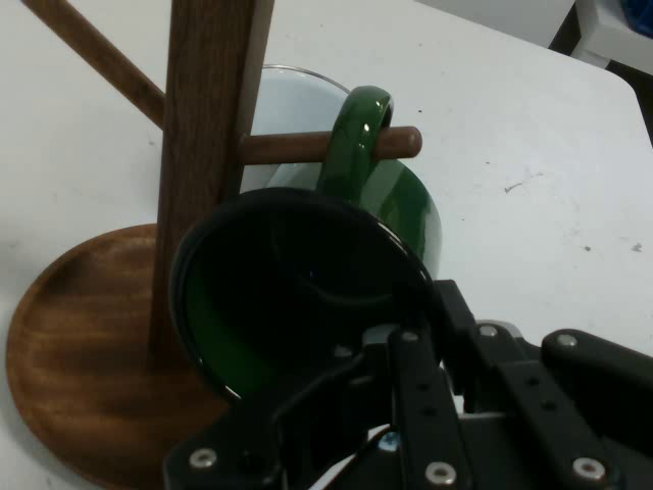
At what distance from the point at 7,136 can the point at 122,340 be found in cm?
16.1

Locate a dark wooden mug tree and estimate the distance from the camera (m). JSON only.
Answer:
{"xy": [208, 123], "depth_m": 0.195}

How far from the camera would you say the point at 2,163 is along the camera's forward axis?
35.3cm

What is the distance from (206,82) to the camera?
0.612 ft

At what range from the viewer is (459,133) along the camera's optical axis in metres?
0.48

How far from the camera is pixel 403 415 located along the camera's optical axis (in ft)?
0.36

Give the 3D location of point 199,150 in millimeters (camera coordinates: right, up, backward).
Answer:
(-41, 31, -201)

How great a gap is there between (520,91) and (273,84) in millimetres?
285

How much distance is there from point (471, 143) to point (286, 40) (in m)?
0.17

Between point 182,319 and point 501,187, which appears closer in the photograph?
point 182,319

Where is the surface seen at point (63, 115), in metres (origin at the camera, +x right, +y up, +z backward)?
(-0.165, 0.081, -0.391)

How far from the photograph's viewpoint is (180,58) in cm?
18.4

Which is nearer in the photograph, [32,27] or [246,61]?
[246,61]

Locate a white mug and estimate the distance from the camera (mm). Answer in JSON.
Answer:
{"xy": [290, 97], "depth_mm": 346}

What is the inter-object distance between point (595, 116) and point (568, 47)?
57.9cm

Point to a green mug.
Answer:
(403, 210)

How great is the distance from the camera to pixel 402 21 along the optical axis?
0.57 metres

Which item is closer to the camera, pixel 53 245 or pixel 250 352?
pixel 250 352

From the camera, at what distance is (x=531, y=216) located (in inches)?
17.08

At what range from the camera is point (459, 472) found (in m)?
0.09
